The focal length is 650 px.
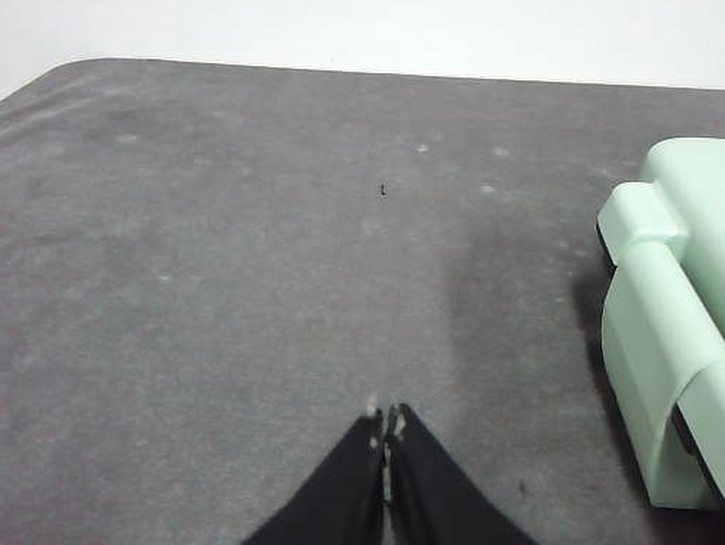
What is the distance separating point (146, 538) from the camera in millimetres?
229

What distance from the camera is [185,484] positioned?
0.815 ft

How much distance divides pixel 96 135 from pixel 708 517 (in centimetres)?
48.8

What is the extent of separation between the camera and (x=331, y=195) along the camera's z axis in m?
0.448

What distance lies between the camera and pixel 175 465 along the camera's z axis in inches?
10.06

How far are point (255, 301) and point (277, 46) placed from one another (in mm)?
423

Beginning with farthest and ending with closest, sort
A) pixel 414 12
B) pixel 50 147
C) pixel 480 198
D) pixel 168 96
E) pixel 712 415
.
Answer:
pixel 414 12
pixel 168 96
pixel 50 147
pixel 480 198
pixel 712 415

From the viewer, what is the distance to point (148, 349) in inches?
12.27

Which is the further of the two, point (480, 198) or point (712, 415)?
point (480, 198)

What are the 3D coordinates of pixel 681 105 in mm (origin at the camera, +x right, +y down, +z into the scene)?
(310, -163, 625)

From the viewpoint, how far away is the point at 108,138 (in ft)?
1.711

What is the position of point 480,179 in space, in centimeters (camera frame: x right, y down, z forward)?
(8.7, -6.8, 47.7)

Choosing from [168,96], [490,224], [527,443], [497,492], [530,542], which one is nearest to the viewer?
[530,542]

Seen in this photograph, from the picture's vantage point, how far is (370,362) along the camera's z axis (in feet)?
1.005

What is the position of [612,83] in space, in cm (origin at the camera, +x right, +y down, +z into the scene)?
(26.5, -20.0, 68.1)

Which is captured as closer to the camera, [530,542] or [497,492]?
[530,542]

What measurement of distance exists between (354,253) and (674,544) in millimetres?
224

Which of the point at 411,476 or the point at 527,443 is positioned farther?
the point at 527,443

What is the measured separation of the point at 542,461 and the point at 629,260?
88 millimetres

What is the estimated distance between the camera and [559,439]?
0.268m

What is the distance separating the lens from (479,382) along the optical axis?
0.971 feet

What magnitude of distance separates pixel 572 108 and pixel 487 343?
377 millimetres

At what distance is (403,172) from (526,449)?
26.7cm
